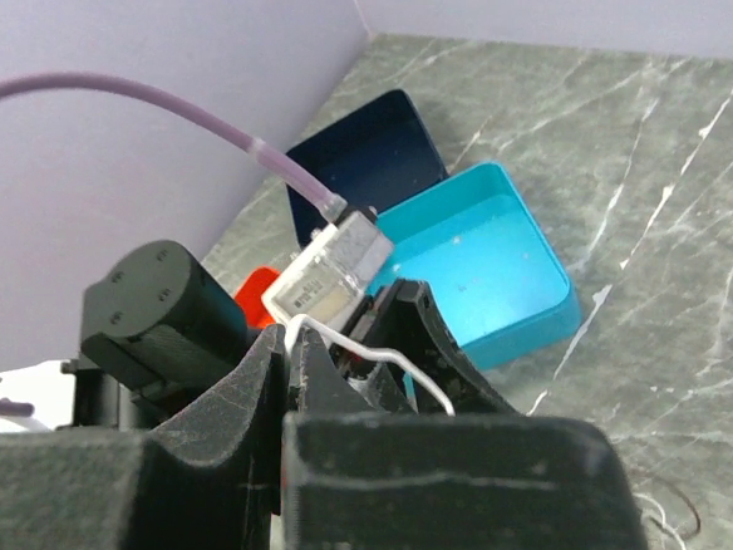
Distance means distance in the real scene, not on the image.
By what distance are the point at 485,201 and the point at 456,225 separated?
40mm

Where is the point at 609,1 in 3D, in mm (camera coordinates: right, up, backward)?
(256, 290, -599)

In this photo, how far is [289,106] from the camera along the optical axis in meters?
0.827

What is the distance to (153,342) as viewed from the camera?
0.822ft

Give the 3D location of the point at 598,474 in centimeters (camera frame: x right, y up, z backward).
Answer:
(1.4, -1.2, -3.3)

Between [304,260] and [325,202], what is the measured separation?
3.0cm

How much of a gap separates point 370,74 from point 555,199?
1.246ft

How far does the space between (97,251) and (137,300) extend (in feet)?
1.620

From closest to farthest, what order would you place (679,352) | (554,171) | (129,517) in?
(129,517) < (679,352) < (554,171)

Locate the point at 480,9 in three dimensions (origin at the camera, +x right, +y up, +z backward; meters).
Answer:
(0.144, 0.340, -0.711)

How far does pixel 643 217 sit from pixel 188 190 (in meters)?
0.557

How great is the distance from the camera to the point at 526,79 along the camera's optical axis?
677 mm

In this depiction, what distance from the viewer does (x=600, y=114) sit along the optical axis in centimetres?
60.5

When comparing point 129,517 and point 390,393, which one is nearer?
point 129,517

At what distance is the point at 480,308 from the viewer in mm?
549

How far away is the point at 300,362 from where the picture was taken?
11.2cm

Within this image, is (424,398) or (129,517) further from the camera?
(424,398)

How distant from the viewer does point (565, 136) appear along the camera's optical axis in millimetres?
611

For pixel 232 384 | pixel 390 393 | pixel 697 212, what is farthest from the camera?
pixel 697 212

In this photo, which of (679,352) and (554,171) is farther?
(554,171)

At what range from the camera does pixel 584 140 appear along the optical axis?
0.597m

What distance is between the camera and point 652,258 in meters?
0.505

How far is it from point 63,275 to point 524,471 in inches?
29.29
